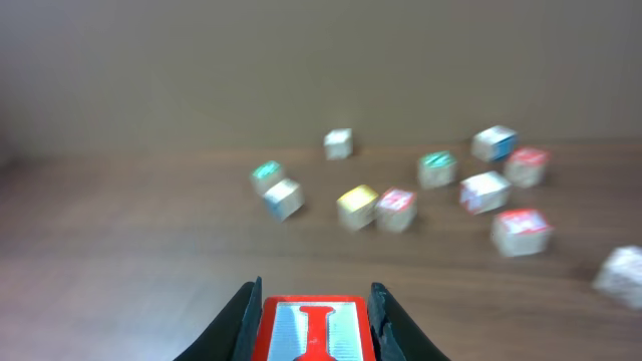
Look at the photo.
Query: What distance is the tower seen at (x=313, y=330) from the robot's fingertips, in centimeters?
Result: Close to 1.5 centimeters.
